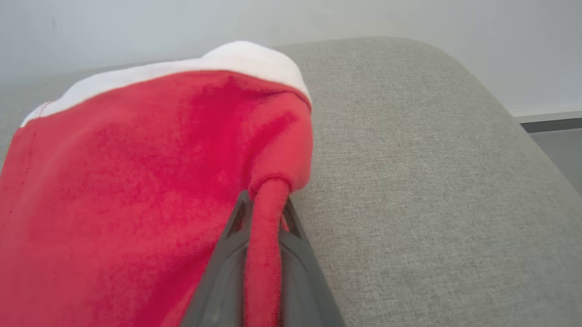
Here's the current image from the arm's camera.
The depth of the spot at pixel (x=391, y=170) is 0.197 m.
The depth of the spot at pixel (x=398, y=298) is 0.135 m.
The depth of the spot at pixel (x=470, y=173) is 0.197 m.
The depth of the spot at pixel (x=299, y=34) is 0.409 m.
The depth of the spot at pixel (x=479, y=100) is 0.264 m.
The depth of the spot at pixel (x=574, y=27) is 0.442 m.
